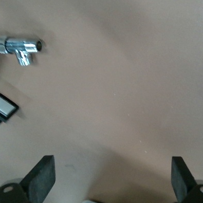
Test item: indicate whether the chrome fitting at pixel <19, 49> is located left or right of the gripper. Left.
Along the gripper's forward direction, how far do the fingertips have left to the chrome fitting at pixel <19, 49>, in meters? Around 0.117 meters forward.
